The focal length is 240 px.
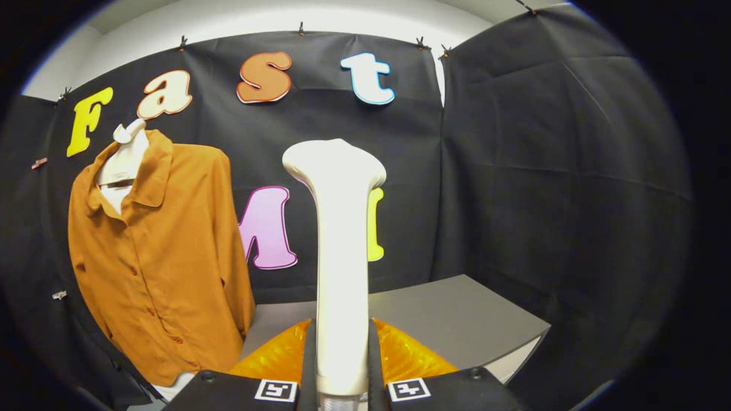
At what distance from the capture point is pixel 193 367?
0.906 feet

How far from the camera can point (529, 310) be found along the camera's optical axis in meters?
0.574

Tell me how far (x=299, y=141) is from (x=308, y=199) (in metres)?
0.235

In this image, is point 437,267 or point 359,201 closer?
point 359,201

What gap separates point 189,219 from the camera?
31.9cm

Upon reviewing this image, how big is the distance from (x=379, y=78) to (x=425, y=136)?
33.6 cm

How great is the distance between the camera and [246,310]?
0.381 m

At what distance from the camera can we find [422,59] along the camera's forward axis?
92.8 cm

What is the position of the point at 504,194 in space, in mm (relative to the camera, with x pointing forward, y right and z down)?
(715, 468, -50)

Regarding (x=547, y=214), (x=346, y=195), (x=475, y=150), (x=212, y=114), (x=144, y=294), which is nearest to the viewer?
(x=346, y=195)

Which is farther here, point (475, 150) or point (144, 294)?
point (475, 150)

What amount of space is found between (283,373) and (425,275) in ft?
3.542

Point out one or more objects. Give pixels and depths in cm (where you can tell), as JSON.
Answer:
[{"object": "white garment steamer", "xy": [339, 238], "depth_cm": 13.1}, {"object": "white hanger", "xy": [124, 157]}, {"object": "orange button-up shirt", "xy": [161, 267], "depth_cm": 29.2}, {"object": "grey table", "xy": [457, 319], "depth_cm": 38.8}]

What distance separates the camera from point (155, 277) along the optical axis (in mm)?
284

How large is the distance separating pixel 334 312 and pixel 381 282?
90.9 centimetres

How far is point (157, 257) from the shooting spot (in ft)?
0.953

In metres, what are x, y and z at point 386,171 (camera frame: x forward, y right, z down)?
(0.911, 0.081, -0.150)

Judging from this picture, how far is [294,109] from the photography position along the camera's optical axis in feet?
2.502
